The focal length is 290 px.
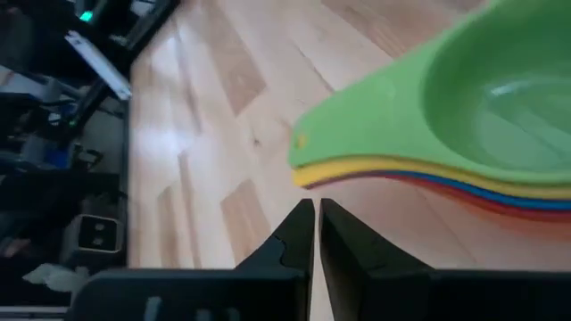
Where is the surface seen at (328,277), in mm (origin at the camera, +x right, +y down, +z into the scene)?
(12, 34, 85)

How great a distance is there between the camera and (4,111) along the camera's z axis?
58.8cm

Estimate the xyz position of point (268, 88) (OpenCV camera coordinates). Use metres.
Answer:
(-0.019, -0.069, 0.272)

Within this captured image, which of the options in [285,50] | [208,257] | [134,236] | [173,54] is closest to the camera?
[208,257]

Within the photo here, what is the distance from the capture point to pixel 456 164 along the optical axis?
8.5cm

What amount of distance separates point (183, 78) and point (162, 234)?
0.230m

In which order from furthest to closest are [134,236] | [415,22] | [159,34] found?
[159,34] > [134,236] > [415,22]

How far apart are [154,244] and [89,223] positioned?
0.079 m

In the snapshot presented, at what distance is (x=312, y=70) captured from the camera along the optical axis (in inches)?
9.58

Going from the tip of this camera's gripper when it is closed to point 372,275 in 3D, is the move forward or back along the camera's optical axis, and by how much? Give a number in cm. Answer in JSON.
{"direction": "back", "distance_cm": 5.4}

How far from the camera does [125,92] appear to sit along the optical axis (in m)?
0.539

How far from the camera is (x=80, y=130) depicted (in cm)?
66.8

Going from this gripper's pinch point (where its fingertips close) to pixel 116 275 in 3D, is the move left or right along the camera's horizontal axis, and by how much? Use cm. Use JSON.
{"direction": "left", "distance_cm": 3.1}

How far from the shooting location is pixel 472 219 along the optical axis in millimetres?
135

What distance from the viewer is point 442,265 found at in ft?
0.445

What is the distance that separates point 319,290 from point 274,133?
128 mm

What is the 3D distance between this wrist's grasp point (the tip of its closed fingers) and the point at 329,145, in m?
0.027

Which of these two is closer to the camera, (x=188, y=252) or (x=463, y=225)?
(x=463, y=225)

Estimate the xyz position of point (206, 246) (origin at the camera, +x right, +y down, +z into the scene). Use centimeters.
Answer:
(-6.9, 7.1, 24.2)

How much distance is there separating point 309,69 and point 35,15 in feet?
1.808

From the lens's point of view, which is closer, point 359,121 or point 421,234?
point 359,121

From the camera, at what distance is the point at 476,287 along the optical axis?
1.32 inches

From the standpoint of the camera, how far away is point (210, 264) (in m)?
0.231

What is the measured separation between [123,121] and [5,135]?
0.341m

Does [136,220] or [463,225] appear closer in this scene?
[463,225]

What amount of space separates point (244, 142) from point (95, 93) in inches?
21.70

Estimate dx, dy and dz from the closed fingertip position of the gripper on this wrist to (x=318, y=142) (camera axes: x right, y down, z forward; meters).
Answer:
(0.002, -0.027, 0.011)
